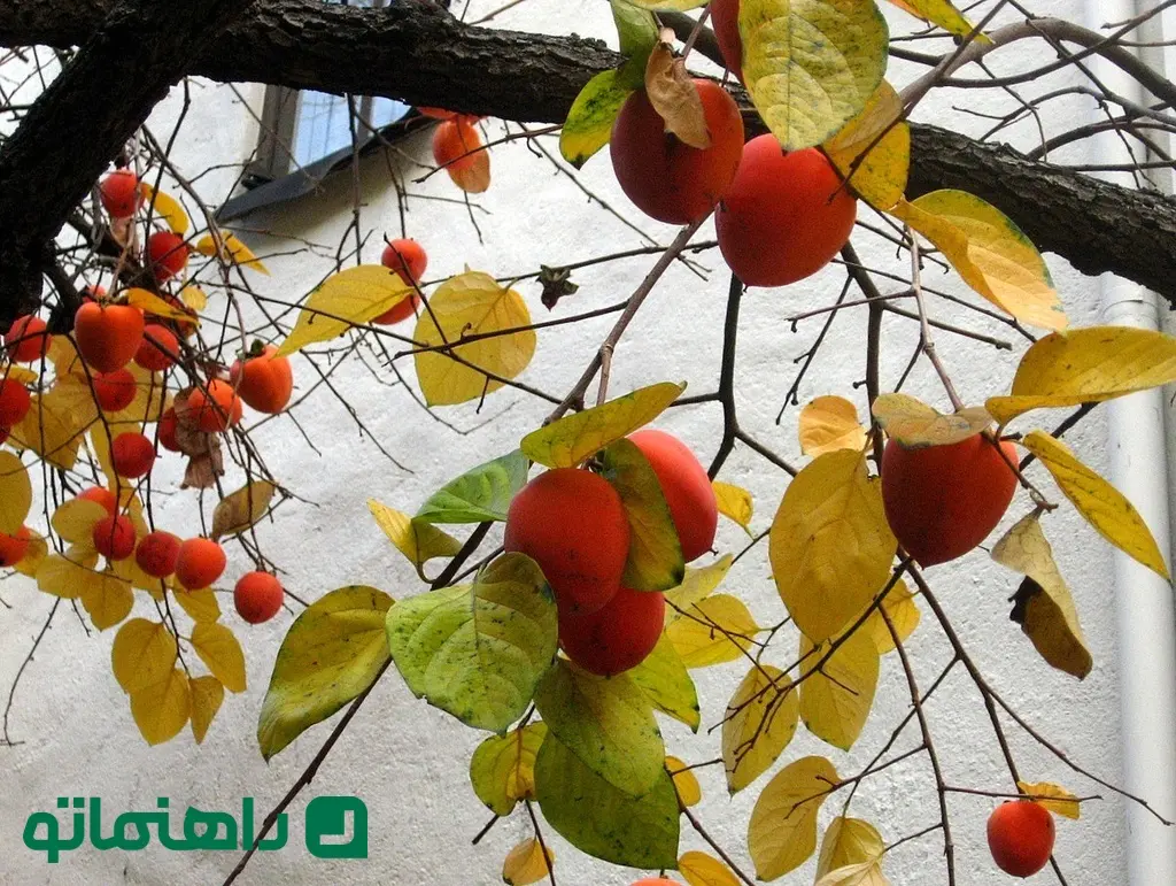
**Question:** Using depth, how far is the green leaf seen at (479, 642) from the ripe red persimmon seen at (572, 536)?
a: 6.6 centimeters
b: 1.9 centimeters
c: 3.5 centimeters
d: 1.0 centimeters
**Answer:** a

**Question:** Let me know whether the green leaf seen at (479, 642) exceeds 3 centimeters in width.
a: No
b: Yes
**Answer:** b

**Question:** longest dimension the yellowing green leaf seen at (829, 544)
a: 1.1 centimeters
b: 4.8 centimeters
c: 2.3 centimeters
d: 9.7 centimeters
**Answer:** d

